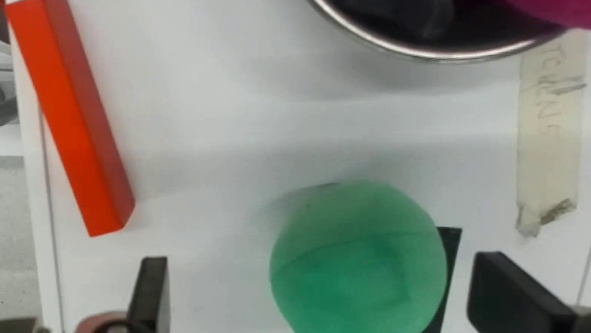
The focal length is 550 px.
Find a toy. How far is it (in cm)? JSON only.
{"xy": [358, 309], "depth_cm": 19.3}
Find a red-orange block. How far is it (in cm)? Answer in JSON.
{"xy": [71, 114], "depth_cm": 20.2}
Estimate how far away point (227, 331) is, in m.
0.263
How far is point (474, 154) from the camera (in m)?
0.227
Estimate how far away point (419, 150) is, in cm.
22.8
